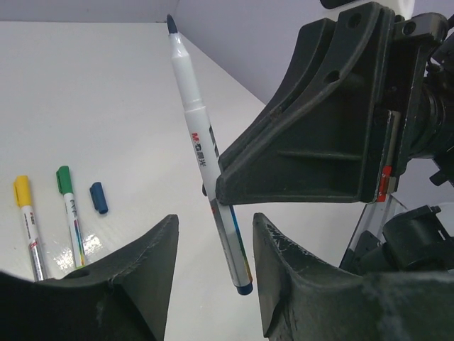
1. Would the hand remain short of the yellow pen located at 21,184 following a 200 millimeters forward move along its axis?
No
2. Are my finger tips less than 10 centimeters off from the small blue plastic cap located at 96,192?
No
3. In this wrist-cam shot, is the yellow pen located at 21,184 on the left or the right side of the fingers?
left
